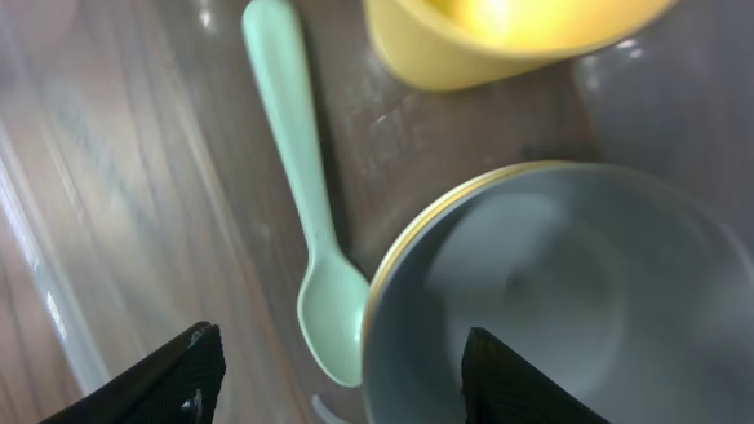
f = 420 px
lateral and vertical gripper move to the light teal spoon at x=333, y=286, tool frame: left by 0.002 meters, then down by 0.037 meters
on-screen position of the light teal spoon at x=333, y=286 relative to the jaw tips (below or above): above
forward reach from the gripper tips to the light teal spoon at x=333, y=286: 0.080 meters
